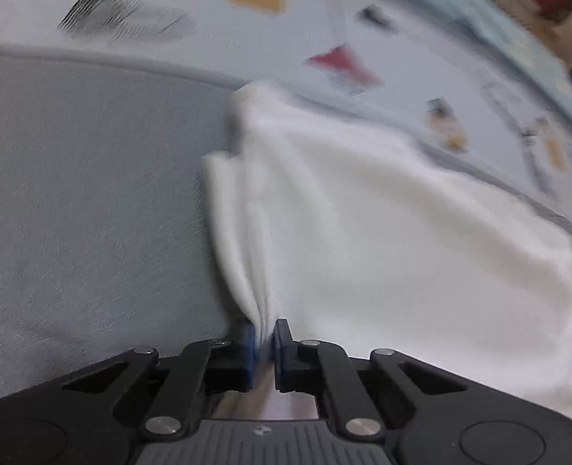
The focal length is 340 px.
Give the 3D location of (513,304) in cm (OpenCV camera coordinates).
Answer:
(18.4, 5.5, 22.6)

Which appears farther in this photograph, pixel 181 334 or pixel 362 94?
pixel 362 94

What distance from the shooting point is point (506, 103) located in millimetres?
479

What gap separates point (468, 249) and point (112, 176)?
243 mm

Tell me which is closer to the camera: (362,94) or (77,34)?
(77,34)

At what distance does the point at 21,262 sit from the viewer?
14.3 centimetres

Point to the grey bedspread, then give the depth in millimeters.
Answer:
(46, 213), 157 millimeters

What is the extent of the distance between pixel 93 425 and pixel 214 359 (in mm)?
51

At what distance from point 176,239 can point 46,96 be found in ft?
0.469

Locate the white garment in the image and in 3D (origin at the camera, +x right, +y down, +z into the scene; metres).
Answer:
(389, 231), at (0.065, -0.001, 0.206)

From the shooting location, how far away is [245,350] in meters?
0.109

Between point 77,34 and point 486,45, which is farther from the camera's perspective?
point 486,45

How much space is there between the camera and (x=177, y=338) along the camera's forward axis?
16.4cm

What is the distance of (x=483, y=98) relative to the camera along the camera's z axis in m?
0.436

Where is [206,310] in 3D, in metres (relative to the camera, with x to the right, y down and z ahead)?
(-0.042, 0.041, 0.175)

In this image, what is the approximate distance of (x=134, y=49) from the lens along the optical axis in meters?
0.221

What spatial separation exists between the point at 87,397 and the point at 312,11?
410 millimetres

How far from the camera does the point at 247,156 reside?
0.189 meters

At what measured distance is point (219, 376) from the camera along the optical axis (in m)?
0.097
